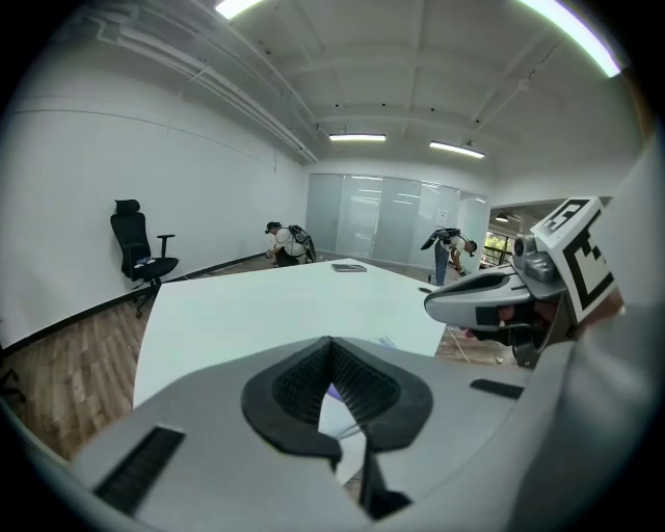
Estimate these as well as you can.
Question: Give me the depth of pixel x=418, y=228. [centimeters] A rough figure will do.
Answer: ~388 cm

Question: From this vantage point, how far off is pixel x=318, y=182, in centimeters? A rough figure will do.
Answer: ~433 cm

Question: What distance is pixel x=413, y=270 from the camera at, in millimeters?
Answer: ~3896 mm

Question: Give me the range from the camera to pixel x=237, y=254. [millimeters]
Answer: ~2731 mm

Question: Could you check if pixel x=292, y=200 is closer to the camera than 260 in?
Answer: yep

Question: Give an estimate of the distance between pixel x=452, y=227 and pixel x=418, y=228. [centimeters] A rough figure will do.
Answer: ~100 cm

